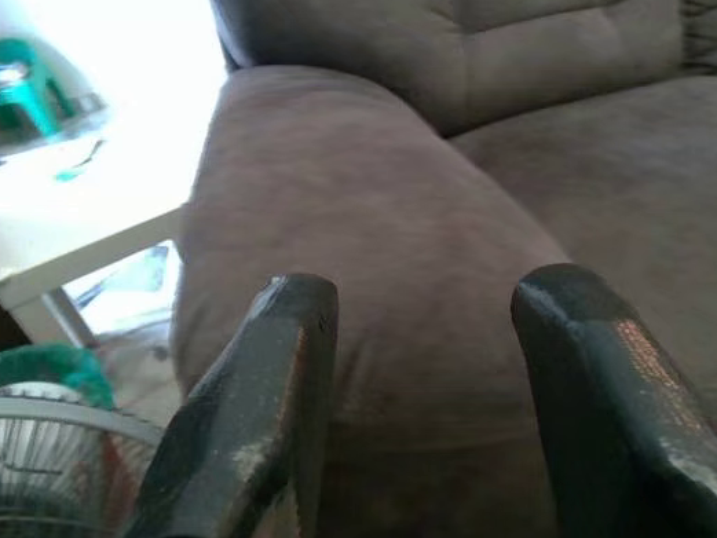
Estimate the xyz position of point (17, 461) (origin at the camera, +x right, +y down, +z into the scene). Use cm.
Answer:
(-21.1, 11.9, 35.9)

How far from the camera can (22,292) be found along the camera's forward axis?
85.8 centimetres

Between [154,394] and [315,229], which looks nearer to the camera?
[315,229]

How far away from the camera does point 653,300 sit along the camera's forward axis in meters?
0.42

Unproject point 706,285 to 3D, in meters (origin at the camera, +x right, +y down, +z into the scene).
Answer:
(0.274, 0.013, 0.422)

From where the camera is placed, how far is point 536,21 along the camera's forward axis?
769mm

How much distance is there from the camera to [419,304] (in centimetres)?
28.4

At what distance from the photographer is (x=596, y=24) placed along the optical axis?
780 millimetres

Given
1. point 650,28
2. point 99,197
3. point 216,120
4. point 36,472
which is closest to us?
point 36,472

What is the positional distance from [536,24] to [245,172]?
22.12 inches

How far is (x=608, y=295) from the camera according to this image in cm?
8.1

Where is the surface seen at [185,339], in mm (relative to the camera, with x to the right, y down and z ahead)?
(-93, 37, 306)

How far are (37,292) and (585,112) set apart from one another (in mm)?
841

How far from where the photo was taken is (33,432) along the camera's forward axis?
340mm

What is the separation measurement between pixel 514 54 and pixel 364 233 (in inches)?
22.62

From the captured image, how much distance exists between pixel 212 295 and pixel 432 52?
0.57m

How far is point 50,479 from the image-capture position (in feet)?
1.20

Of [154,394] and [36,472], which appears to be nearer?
[36,472]

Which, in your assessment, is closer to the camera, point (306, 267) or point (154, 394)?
point (306, 267)

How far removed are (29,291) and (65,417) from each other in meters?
0.65

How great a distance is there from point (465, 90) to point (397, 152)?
0.40 meters

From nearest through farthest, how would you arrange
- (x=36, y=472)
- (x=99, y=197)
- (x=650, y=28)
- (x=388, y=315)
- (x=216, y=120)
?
(x=388, y=315), (x=36, y=472), (x=216, y=120), (x=650, y=28), (x=99, y=197)

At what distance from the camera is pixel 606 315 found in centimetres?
7.3
